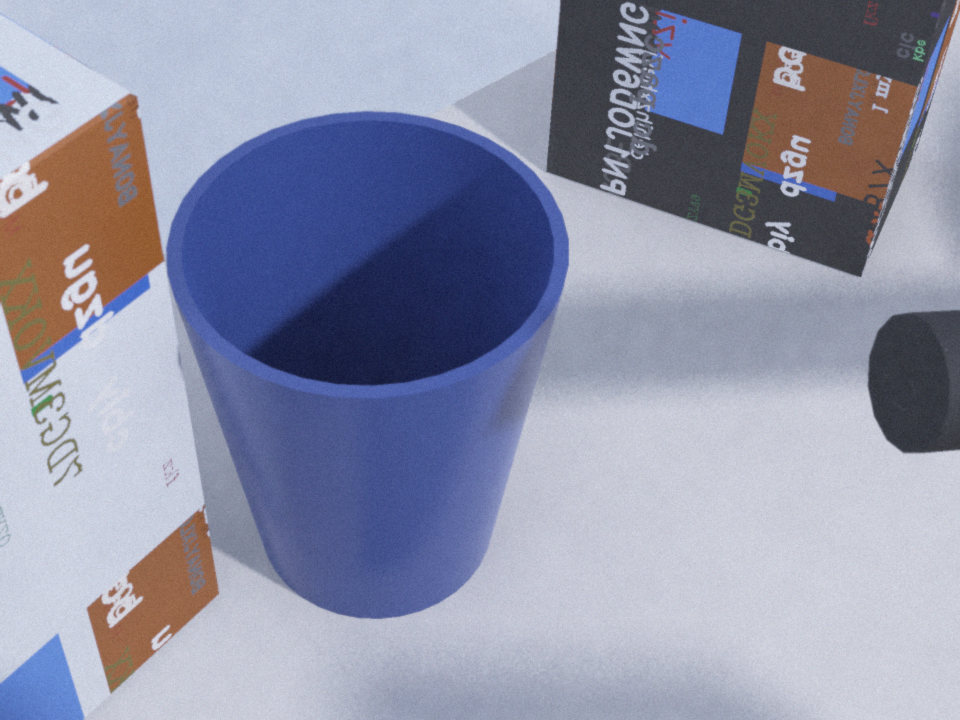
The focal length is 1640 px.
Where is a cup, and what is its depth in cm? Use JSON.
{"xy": [370, 302], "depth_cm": 38.2}
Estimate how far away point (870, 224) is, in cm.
43.8
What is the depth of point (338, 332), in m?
0.39
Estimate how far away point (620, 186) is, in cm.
46.8
